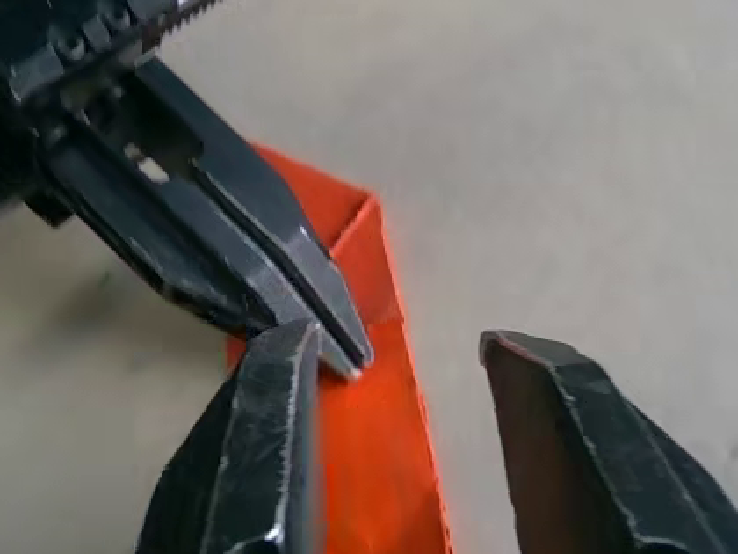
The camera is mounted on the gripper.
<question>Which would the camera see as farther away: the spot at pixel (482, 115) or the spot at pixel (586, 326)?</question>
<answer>The spot at pixel (482, 115)</answer>
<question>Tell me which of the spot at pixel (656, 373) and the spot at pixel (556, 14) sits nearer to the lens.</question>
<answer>The spot at pixel (656, 373)</answer>
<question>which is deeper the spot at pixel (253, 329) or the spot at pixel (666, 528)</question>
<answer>The spot at pixel (253, 329)</answer>
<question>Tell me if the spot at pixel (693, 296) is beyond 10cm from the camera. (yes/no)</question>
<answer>Yes</answer>
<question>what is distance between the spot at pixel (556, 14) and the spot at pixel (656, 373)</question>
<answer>11.6cm</answer>
